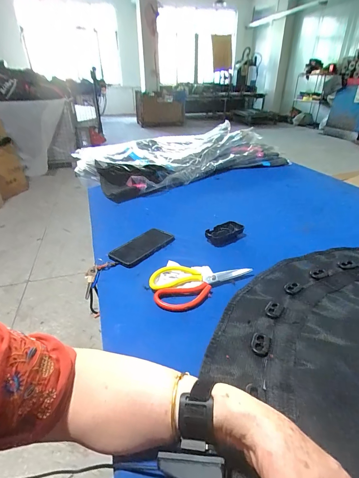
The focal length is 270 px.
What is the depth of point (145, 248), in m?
0.658
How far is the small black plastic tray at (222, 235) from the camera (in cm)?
70.4
